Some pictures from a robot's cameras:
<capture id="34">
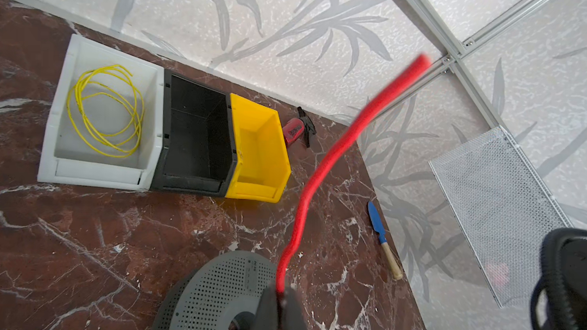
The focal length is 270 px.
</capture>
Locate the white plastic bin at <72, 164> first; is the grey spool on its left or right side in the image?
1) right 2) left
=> 1
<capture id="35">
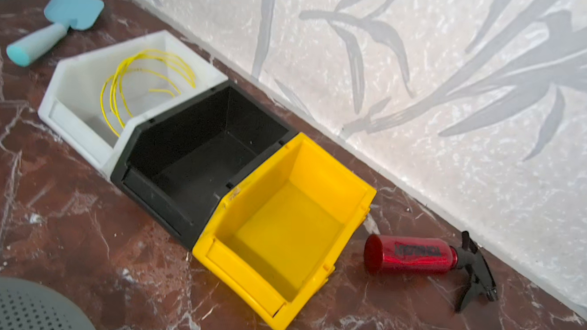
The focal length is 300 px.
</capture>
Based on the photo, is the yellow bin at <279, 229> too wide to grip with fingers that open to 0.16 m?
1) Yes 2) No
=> 2
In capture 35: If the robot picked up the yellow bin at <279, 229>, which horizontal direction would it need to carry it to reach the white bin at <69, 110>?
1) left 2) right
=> 1
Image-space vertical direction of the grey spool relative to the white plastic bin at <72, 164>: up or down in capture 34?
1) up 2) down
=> 2
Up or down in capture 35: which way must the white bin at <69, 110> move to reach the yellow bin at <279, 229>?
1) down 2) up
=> 1
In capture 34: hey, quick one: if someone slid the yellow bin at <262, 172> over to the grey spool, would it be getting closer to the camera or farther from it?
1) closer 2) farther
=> 1
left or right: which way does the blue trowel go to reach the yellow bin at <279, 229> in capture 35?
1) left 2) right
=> 2
